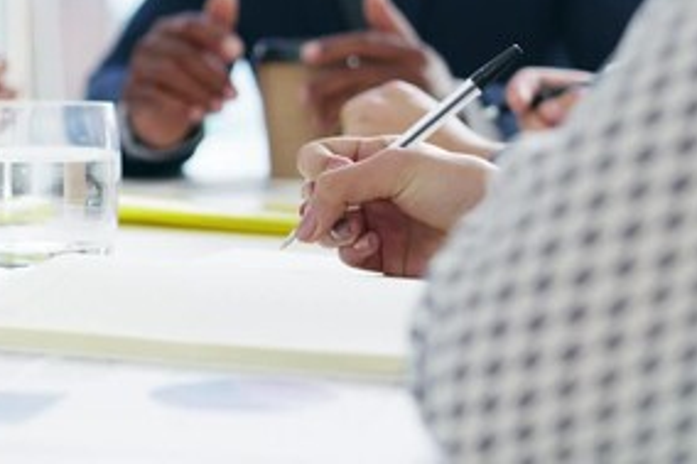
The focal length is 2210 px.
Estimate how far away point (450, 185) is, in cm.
104.6
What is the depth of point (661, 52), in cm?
71.1
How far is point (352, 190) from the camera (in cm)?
105.5
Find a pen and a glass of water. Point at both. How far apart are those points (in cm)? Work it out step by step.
Pen: at (447, 109), depth: about 113.2 cm
Glass of water: at (40, 180), depth: about 116.6 cm
Gap across the image: about 21.4 cm
Depth gap = 116.6 - 113.2 = 3.4 cm
Straight-line distance = sqrt(gap across the image^2 + depth gap^2) = sqrt(21.4^2 + 3.4^2) = 21.7 cm
